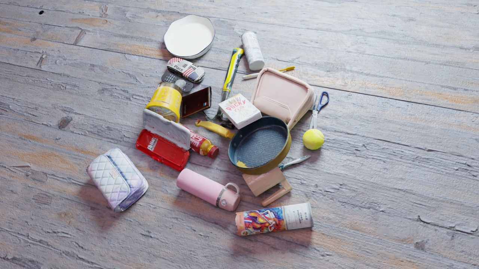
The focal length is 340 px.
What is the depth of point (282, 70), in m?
1.218
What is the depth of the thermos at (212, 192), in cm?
104.9
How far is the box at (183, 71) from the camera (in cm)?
128.2
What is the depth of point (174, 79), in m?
1.257
